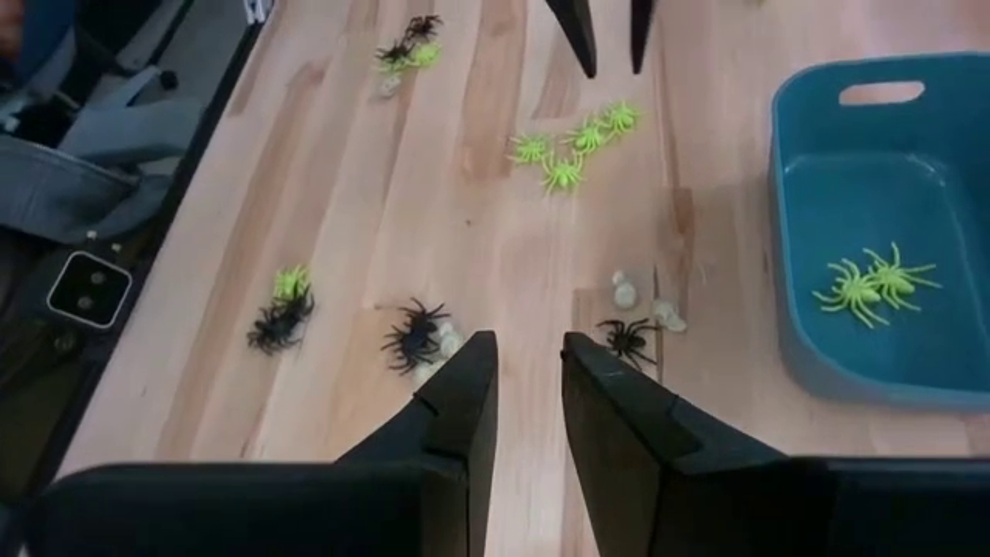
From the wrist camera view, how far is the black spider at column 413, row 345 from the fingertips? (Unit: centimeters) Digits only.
19
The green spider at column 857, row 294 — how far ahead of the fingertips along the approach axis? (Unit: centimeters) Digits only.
12
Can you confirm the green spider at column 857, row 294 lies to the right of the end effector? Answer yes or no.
yes
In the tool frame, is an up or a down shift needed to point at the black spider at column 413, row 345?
down
